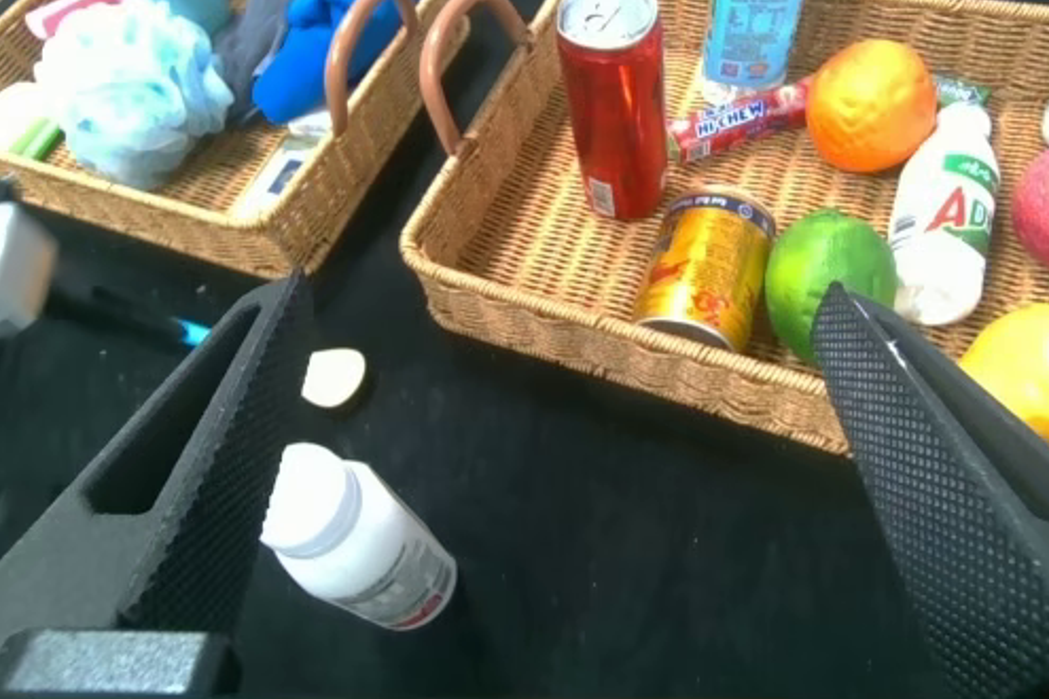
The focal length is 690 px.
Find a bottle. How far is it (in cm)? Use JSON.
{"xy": [357, 541], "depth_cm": 26.6}
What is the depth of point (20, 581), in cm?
7.1
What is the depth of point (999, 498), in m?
0.080
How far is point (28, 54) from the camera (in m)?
0.637
